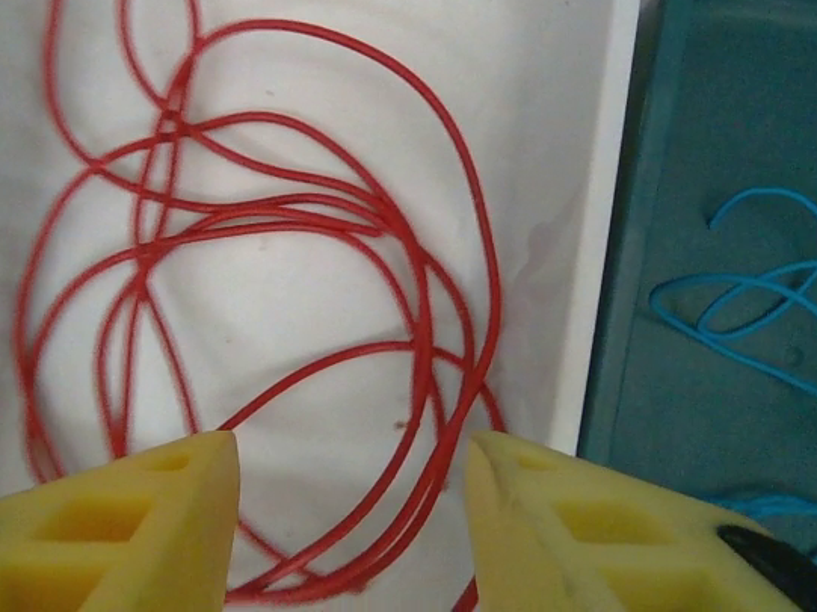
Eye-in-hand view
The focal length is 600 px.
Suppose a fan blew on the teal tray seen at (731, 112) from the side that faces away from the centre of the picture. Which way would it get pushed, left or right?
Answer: left
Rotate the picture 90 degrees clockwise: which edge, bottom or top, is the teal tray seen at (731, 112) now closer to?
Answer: bottom
